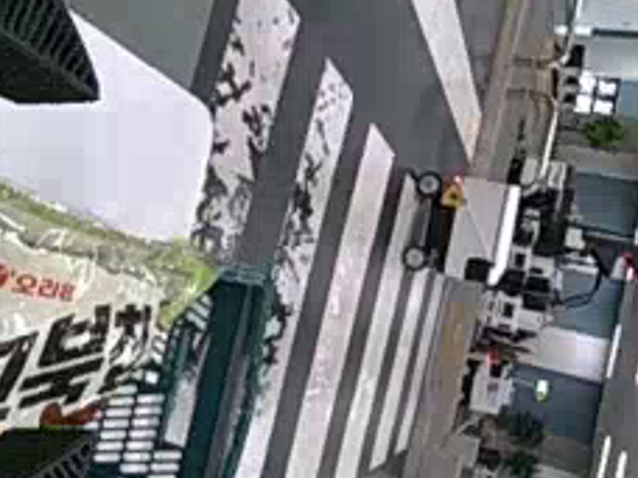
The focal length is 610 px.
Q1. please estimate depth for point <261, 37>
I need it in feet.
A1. 6.9

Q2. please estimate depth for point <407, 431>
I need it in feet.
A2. 19.8

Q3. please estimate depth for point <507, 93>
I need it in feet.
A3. 22.0

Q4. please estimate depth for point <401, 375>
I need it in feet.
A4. 17.1

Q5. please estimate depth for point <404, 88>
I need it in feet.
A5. 12.3

